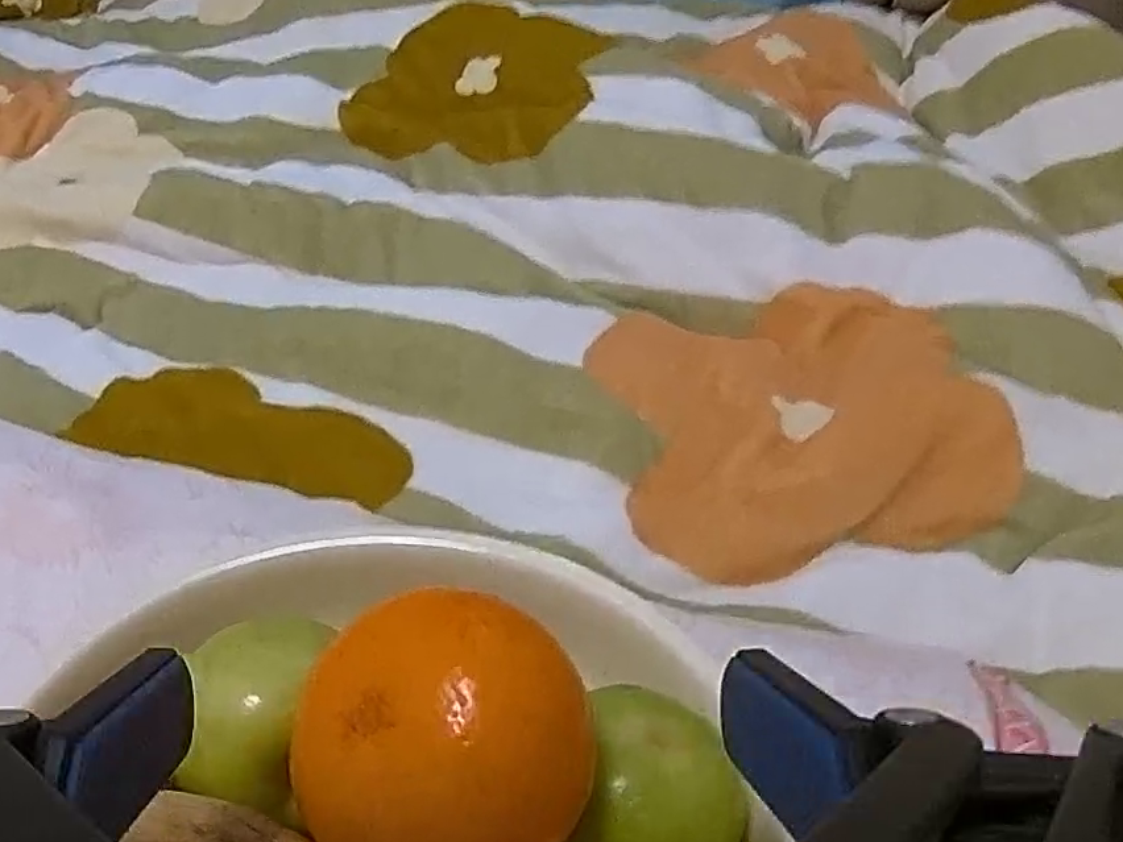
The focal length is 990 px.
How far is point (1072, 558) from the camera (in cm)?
45.5
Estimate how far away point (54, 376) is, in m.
0.697
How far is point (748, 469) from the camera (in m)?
0.538
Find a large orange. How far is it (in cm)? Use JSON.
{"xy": [446, 741], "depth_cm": 15.3}
